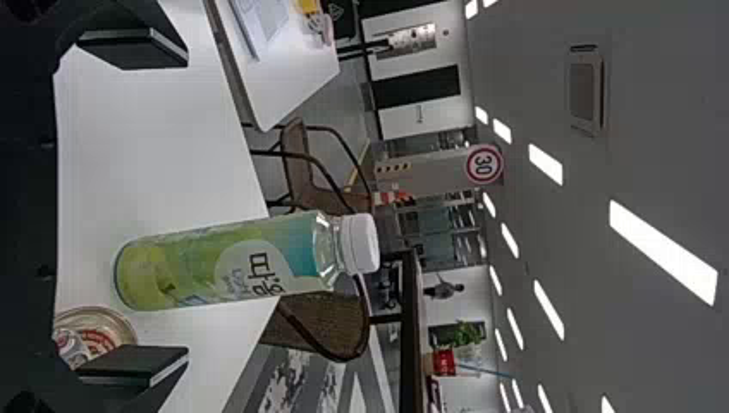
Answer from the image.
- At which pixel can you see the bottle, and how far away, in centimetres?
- [224, 262], 24.2 cm
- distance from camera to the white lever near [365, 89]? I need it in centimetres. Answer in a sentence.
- I don't see the white lever anywhere in the frame.
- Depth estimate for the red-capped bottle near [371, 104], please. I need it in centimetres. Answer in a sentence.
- No red-capped bottle in view, so I can't say.
